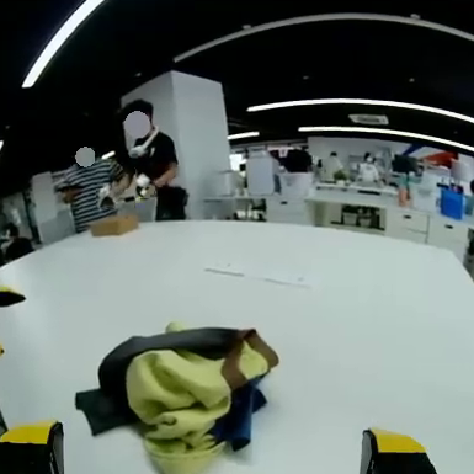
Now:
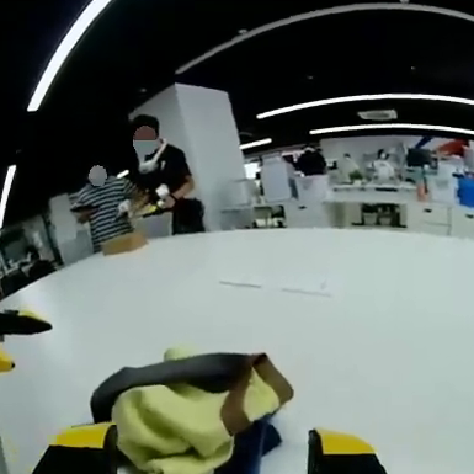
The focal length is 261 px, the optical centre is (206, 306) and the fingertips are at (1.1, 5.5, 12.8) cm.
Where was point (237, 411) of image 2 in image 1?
[235, 372]
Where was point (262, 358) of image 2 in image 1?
[252, 333]
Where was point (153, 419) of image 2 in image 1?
[166, 377]
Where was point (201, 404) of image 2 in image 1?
[203, 366]
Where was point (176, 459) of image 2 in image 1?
[184, 411]
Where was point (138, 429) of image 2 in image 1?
[152, 386]
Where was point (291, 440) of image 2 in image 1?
[275, 402]
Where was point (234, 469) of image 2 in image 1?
[231, 421]
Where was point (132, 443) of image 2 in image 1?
[143, 400]
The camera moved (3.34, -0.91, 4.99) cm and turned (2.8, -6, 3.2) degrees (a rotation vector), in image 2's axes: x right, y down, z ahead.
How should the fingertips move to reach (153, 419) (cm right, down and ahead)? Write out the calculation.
In image 1: (166, 377)
Lens distortion: large, but it has little effect on this depth
Without the rotation = (166, 377) rotated by (-2.8, 6, -3.2) degrees = (198, 392)
Shift in x = 198 − 153 = 45 px
Pixels from centre = 198 − 206 = -8 px
Depth = (focal length × move right − pixels from centre × move ahead) / shift = (261 × 3.34 − (-8) × 4.99) / 45 = (871.74 − (-39.92)) / 45 = 911.66 / 45 = 20.3 cm
Right of the camera ≈ -4.5 cm
Down from the camera ≈ 9.5 cm
From the fingertips = (right, down, depth) − fingertips = (-4.5, 9.5, 20.3) − (1.1, 5.5, 12.8) = (-5.6, 4.0, 7.5) cm
Would closing now pinch that exact spot? no
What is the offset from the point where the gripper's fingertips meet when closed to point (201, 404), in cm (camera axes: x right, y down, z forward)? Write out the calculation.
In image 1: (203, 366)
Lens distortion: small
Without the rotation = (203, 366) rotated by (-2.8, 6, -3.2) degrees = (234, 379)
Shift in x = 234 − 201 = 33 px
Pixels from centre = 234 − 206 = 28 px
Depth = (focal length × move right − pixels from centre × move ahead) / shift = (261 × 3.34 − 28 × 4.99) / 33 = (871.74 − 139.72) / 33 = 732.02 / 33 = 22.2 cm
Right of the camera ≈ -0.5 cm
Down from the camera ≈ 8.7 cm
From the fingertips = (right, down, depth) − fingertips = (-0.5, 8.7, 22.2) − (1.1, 5.5, 12.8) = (-1.6, 3.2, 9.4) cm
Would closing now pinch that exact spot? no
